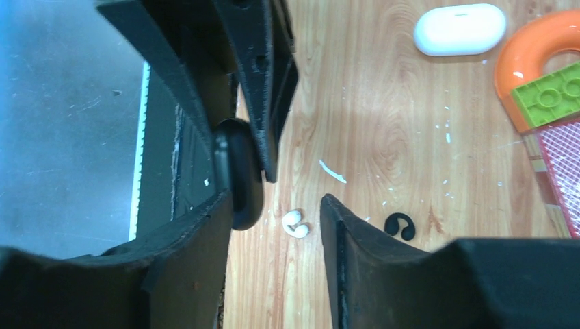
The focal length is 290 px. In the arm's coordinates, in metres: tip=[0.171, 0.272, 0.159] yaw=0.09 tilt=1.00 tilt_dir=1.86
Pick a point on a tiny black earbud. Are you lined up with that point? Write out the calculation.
Tiny black earbud: pixel (391, 223)
Where the gripper would land if it went straight down: (326, 193)
Gap right in the image ≈ 0.058 m
Gap up in the image ≈ -0.025 m
Image right, in the arm's axes = (cos(yaw), sin(yaw)) = (cos(0.09), sin(0.09)) = (0.996, 0.090)
Image up, in the arm's axes = (-sin(yaw), cos(yaw)) = (-0.090, 0.996)
Move = gap right × image right + gap up × image up = 0.058 × (0.996, 0.090) + (-0.025) × (-0.090, 0.996) = (0.060, -0.020) m
Target = tip + move = (0.171, 0.272) + (0.060, -0.020) = (0.231, 0.252) m
Distance to move = √(0.060² + (-0.020)²) = 0.063 m
Lined up (within 0.02 m)? 0.063 ≥ 0.02, so no
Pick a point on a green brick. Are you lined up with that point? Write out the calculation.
Green brick: pixel (546, 99)
Where the gripper would land if it went straight down: (326, 193)
Gap right in the image ≈ 0.167 m
Gap up in the image ≈ 0.067 m
Image right, in the arm's axes = (cos(yaw), sin(yaw)) = (cos(0.09), sin(0.09)) = (0.996, 0.090)
Image up, in the arm's axes = (-sin(yaw), cos(yaw)) = (-0.090, 0.996)
Move = gap right × image right + gap up × image up = 0.167 × (0.996, 0.090) + 0.067 × (-0.090, 0.996) = (0.160, 0.082) m
Target = tip + move = (0.171, 0.272) + (0.160, 0.082) = (0.331, 0.354) m
Distance to move = √(0.160² + 0.082²) = 0.180 m
Lined up (within 0.02 m)? 0.180 ≥ 0.02, so no
